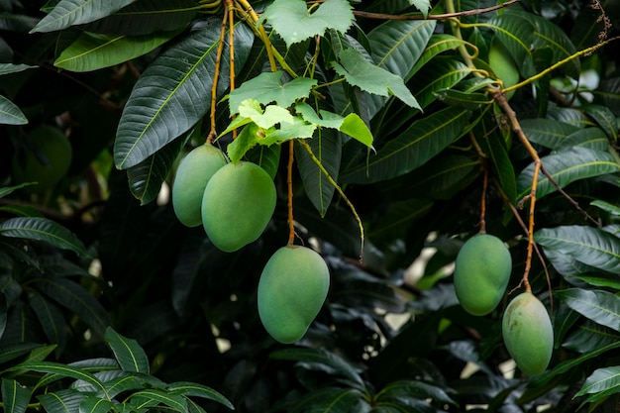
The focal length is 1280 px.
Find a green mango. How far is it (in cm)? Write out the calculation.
Location: (292, 292)
Edge pixels: (279, 341), (304, 247)
Span in pixels = sqrt((304 - 279)**2 + (341 - 247)**2) = 97 px
Real span ~ 10.9 cm
Depth = focal length * real span / span in pixels = 1280 * 10.9 / 97 = 143.8 cm
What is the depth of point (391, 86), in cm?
144.0
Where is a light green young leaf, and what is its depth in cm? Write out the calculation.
Location: (108, 50)
Edge pixels: (53, 62), (179, 32)
Span in pixels = sqrt((179 - 53)**2 + (62 - 32)**2) = 130 px
Real span ~ 16.0 cm
Depth = focal length * real span / span in pixels = 1280 * 16.0 / 130 = 157.5 cm
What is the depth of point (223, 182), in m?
1.36
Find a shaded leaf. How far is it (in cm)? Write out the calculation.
Location: (127, 352)
Edge pixels: (106, 331), (148, 372)
Span in pixels = sqrt((148 - 106)**2 + (372 - 331)**2) = 59 px
Real span ~ 7.9 cm
Depth = focal length * real span / span in pixels = 1280 * 7.9 / 59 = 171.4 cm
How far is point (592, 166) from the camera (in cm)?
181.7
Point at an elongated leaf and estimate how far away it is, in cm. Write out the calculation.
Location: (175, 92)
Edge pixels: (116, 165), (237, 25)
Span in pixels = sqrt((237 - 116)**2 + (165 - 25)**2) = 185 px
Real span ~ 22.4 cm
Depth = focal length * real span / span in pixels = 1280 * 22.4 / 185 = 155.0 cm
